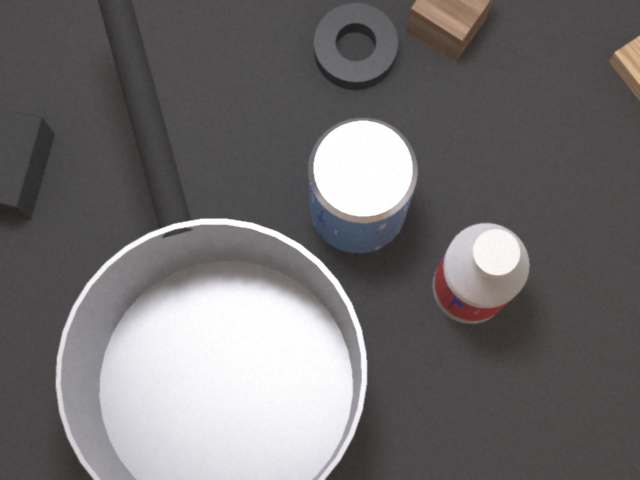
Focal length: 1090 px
depth from camera for the can @ [361, 184]
Answer: The z-distance from the camera to the can @ [361, 184] is 734 mm.
At what distance from the camera does the pot @ [204, 335] appear?
Answer: The depth of the pot @ [204, 335] is 819 mm.
Range to the spot at [116, 313]?
Answer: The estimated depth of the spot at [116, 313] from the camera is 803 mm.
Would you say the bottle @ [480, 273] sits under 2000 mm away from the camera?
Answer: Yep
Under 530 mm from the camera, the spot at [147, 454]?
Answer: Nope
The spot at [333, 163] is less than 1000 mm from camera, true?
Answer: Yep
How far off is the spot at [340, 419] from whoever took this picture?
Answer: In this image, the depth of the spot at [340, 419] is roughly 806 mm.
Is it more than 400 mm from the camera to the spot at [9, 290]?
Answer: Yep
